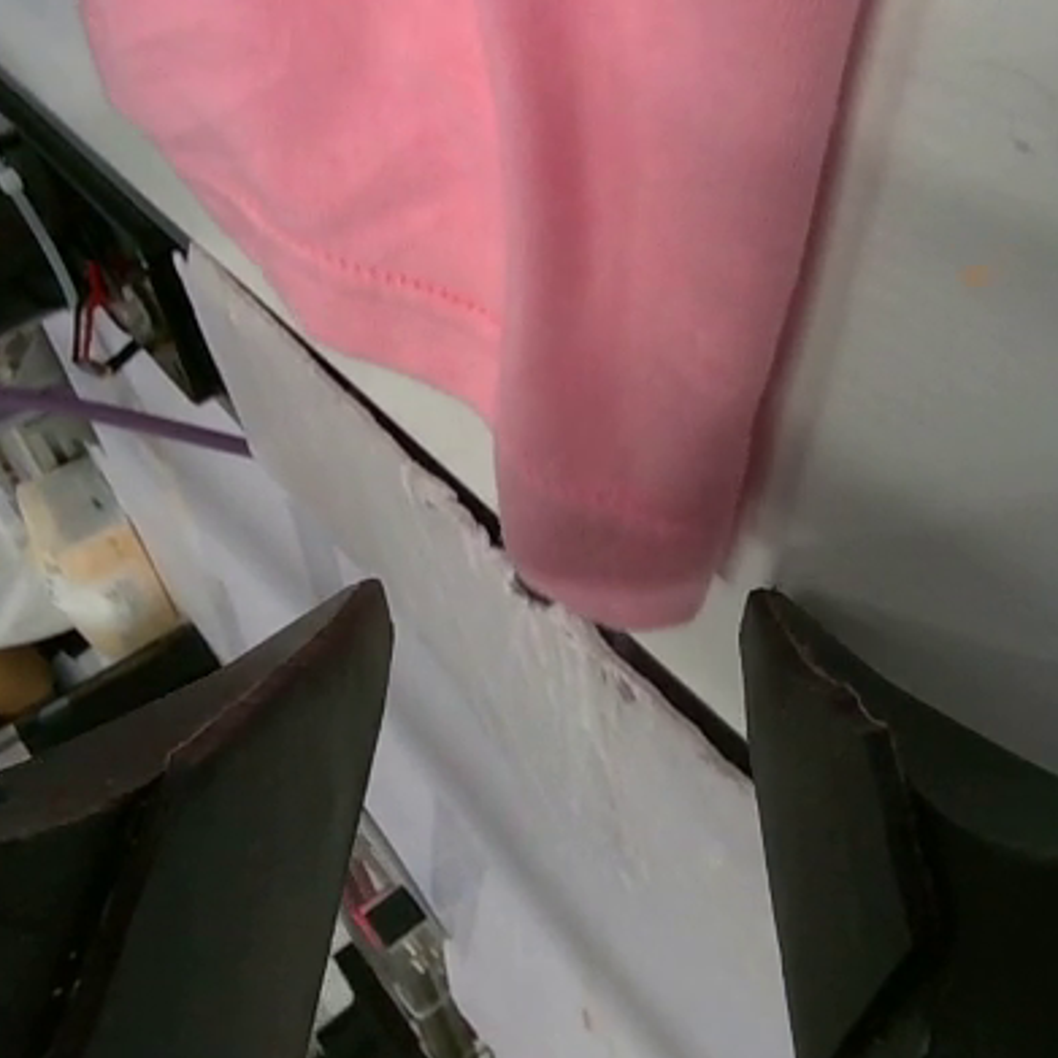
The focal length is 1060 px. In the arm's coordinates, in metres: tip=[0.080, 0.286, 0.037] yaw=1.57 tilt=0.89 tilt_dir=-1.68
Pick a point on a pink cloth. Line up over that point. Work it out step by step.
Pink cloth: pixel (496, 87)
Where the gripper would land: (596, 596)
Offset right in the picture ≈ -0.020 m
Offset up in the picture ≈ 0.067 m
Picture right, in the arm's axes = (cos(yaw), sin(yaw)) = (cos(1.57), sin(1.57)) = (0.001, 1.000)
Picture up, in the arm's axes = (-sin(yaw), cos(yaw)) = (-1.000, 0.001)
Move = offset right × picture right + offset up × picture up = -0.020 × (0.001, 1.000) + 0.067 × (-1.000, 0.001) = (-0.067, -0.020) m
Target = tip + move = (0.080, 0.286) + (-0.067, -0.020) = (0.013, 0.266) m
Length of the move = √((-0.067)² + (-0.020)²) = 0.070 m
Lined up already (within 0.02 m)? 0.070 ≥ 0.02, so no
